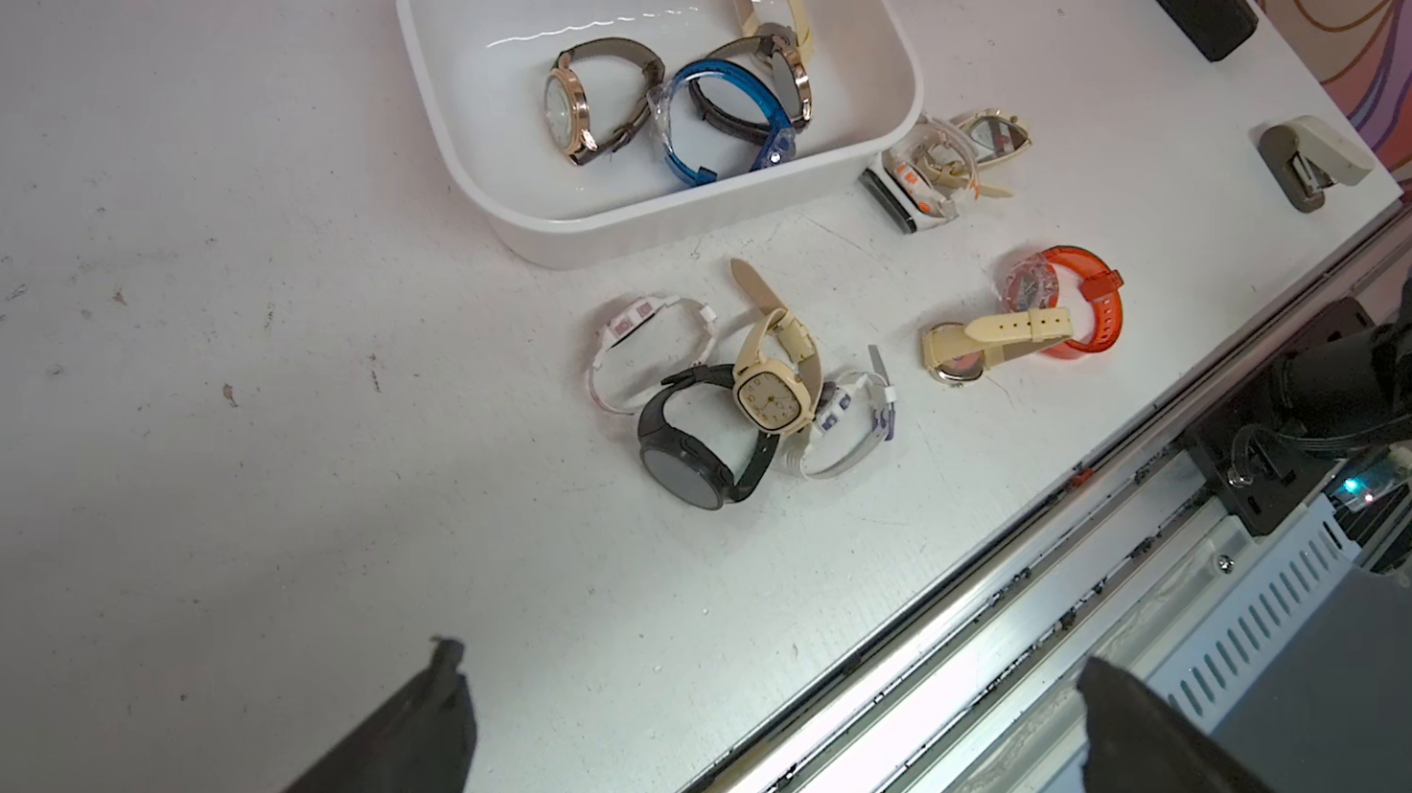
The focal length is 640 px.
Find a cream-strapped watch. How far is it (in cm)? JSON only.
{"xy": [978, 345], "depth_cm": 33.9}
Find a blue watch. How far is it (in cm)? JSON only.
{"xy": [748, 81], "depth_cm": 36.3}
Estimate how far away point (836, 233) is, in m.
0.38
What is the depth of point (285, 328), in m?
0.29
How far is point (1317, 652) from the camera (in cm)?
36.5
